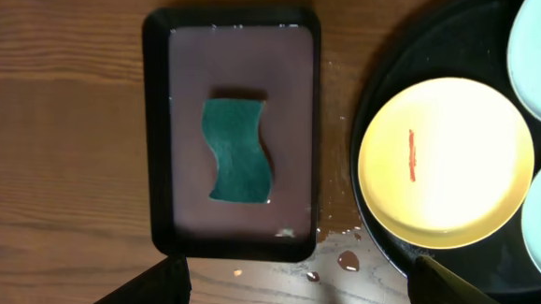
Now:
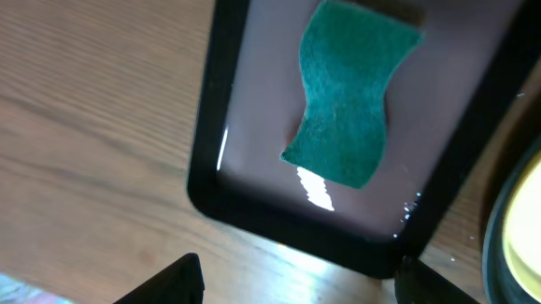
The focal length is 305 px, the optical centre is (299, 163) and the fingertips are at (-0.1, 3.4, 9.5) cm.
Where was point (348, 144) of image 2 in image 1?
[245, 176]
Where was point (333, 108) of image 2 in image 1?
[229, 156]
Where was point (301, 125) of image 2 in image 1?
[217, 174]
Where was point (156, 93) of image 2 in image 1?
[125, 186]
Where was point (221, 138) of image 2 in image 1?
[172, 201]
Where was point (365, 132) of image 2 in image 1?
[254, 165]
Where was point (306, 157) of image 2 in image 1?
[224, 192]
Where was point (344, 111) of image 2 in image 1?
[235, 156]
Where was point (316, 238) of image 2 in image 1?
[251, 251]
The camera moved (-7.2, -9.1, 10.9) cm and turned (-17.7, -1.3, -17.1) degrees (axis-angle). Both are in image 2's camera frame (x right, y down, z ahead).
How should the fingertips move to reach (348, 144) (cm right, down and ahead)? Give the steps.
Same point in image 1: (245, 176)
Lens distortion: small
Without the rotation = (245, 176) rotated by (17.7, 1.3, 17.1) degrees = (263, 65)
Parallax in x = 263 − 348 = -85 px
Pixels from centre = 263 − 299 = -36 px
Depth = (focal length × move right − pixels from centre × move ahead) ÷ parallax = (305 × (-7.2) − (-36) × 10.9) ÷ (-85) = (-2196 − (-392.4)) ÷ (-85) = -1803.6 ÷ (-85) = 21.2 cm
Right of the camera = (x − centre x) × depth ÷ focal length = (348 − 299) × 21.2 ÷ 305 = 3.4 cm
Down from the camera = (y − centre y) × depth ÷ focal length = (144 − 163) × 21.2 ÷ 305 = -1.3 cm
From the fingertips = (right, down, depth) − fingertips = (3.4, -1.3, 21.2) − (-0.1, 3.4, 9.5) = (3.5, -4.7, 11.7) cm
Between the fingers? no
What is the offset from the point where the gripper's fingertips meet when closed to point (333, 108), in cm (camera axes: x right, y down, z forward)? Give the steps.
Same point in image 1: (229, 156)
Lens distortion: small
Without the rotation = (229, 156) rotated by (17.7, 1.3, 17.1) degrees = (252, 38)
Parallax in x = 252 − 333 = -81 px
Pixels from centre = 252 − 299 = -47 px
Depth = (focal length × move right − pixels from centre × move ahead) ÷ parallax = (305 × (-7.2) − (-47) × 10.9) ÷ (-81) = (-2196 − (-512.3)) ÷ (-81) = -1683.7 ÷ (-81) = 20.8 cm
Right of the camera = (x − centre x) × depth ÷ focal length = (333 − 299) × 20.8 ÷ 305 = 2.3 cm
Down from the camera = (y − centre y) × depth ÷ focal length = (108 − 163) × 20.8 ÷ 305 = -3.8 cm
From the fingertips = (right, down, depth) − fingertips = (2.3, -3.8, 20.8) − (-0.1, 3.4, 9.5) = (2.4, -7.2, 11.3) cm
Between the fingers? no
